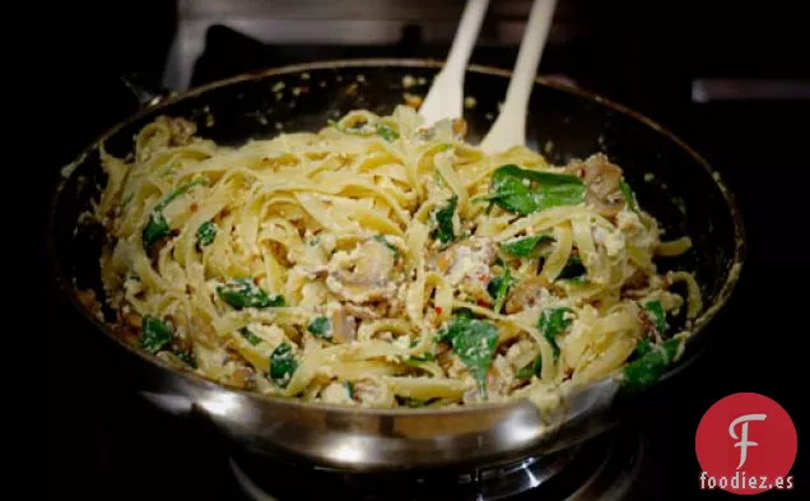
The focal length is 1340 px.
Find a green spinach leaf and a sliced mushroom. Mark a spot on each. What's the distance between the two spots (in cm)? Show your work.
Green spinach leaf: pixel (532, 190), depth ≈ 61.8 cm
Sliced mushroom: pixel (363, 273), depth ≈ 56.9 cm
Offset in the image plane ≈ 8.5 cm
Depth offset = 61.8 - 56.9 = 4.9 cm
Total distance = √(offset in the image plane² + depth offset²) = √(8.5² + 4.9²) = 9.8 cm
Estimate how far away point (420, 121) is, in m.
0.676
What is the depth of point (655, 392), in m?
0.515
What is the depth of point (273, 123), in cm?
71.1
